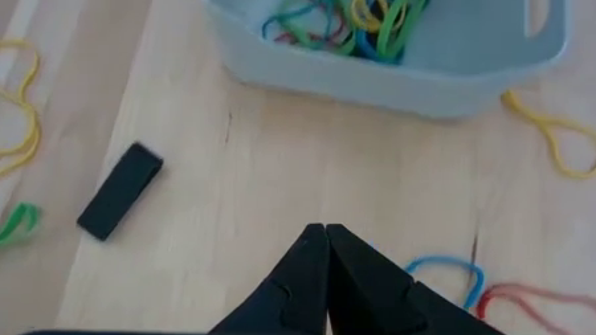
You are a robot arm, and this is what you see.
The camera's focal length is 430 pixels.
<question>What would a ruler say the small black block at pixel [121, 191] is, lengthwise? Answer in a sentence.</question>
<answer>It comes to about 5.9 cm.</answer>
<question>Could you tell me whether the small black block at pixel [121, 191] would fit into a gap 0.9 cm wide?</question>
<answer>Nope.</answer>
<question>Depth of the small black block at pixel [121, 191] from the viewer? Tell me briefly.</question>
<answer>25.1 cm, roughly.</answer>
